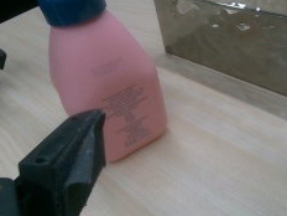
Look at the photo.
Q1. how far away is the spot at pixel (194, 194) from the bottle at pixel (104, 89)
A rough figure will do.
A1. 9 centimetres

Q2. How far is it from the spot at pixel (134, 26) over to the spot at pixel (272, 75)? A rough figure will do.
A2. 23 centimetres

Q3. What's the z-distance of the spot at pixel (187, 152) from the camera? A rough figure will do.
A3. 21 centimetres

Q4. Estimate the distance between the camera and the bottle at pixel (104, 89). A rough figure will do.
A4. 18 centimetres

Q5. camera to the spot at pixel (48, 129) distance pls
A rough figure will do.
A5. 28 centimetres

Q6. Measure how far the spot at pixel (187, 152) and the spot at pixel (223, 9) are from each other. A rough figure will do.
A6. 12 centimetres

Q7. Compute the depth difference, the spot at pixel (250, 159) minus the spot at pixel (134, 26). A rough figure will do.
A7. -20 centimetres

